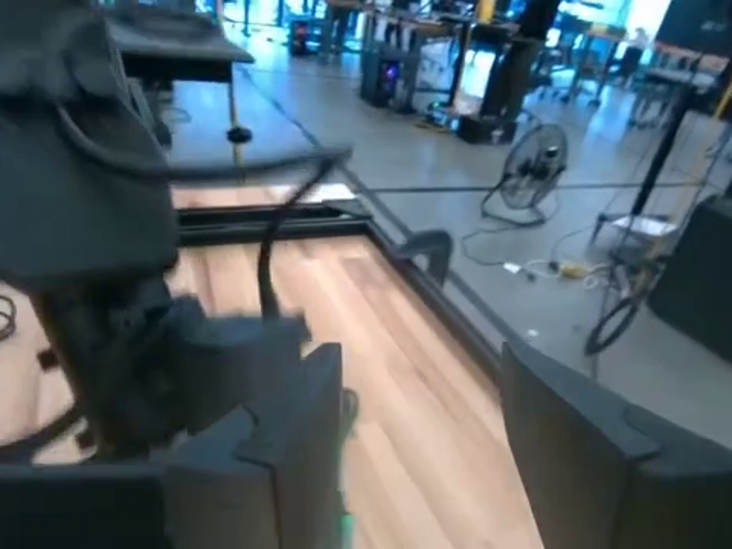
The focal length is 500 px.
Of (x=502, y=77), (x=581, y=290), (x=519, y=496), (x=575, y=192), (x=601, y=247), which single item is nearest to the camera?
(x=519, y=496)

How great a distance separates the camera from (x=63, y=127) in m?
0.160

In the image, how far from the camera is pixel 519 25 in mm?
4182

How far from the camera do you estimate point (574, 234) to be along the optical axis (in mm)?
3045

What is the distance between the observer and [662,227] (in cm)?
286.7

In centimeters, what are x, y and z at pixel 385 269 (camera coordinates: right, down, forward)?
(2.6, -0.7, 65.1)

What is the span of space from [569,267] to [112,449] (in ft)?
8.812

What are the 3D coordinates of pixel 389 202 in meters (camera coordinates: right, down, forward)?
(0.151, -0.445, 3.055)

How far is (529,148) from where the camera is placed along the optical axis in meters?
2.978

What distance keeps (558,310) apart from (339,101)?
3599 millimetres

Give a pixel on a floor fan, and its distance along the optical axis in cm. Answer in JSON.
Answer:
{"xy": [532, 160], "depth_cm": 297.7}

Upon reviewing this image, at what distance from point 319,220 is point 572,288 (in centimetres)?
206.9

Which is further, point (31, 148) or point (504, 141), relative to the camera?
point (504, 141)

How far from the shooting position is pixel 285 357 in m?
0.213

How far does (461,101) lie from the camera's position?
470.2cm

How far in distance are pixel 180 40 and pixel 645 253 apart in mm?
2606

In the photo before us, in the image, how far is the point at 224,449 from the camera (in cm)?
6.1

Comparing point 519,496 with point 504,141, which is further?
point 504,141
